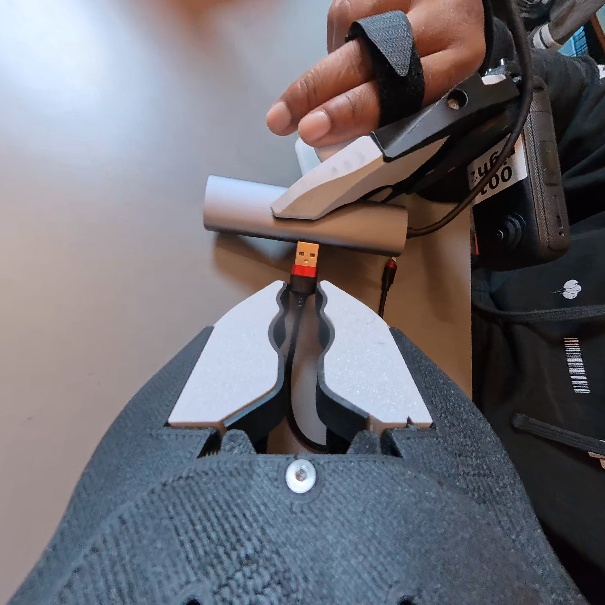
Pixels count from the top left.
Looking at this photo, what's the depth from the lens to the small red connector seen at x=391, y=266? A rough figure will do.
21cm
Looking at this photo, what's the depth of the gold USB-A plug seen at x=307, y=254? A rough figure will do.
14cm
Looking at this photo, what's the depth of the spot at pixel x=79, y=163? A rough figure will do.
12cm
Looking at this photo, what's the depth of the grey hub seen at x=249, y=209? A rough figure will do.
13cm
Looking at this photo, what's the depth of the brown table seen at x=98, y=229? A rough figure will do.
12cm
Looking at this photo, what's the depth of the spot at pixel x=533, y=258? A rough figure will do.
15cm
